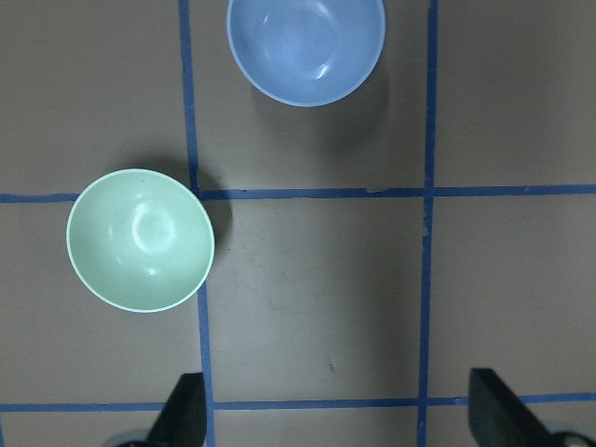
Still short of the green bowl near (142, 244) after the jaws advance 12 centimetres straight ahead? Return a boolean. True
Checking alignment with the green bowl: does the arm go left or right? Left
